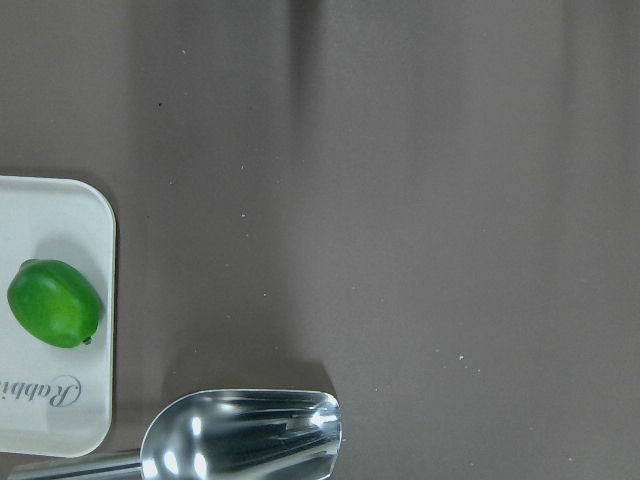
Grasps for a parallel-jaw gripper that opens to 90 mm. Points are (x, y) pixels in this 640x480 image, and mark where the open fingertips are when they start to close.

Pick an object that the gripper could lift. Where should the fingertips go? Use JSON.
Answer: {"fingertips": [[28, 253], [102, 341]]}

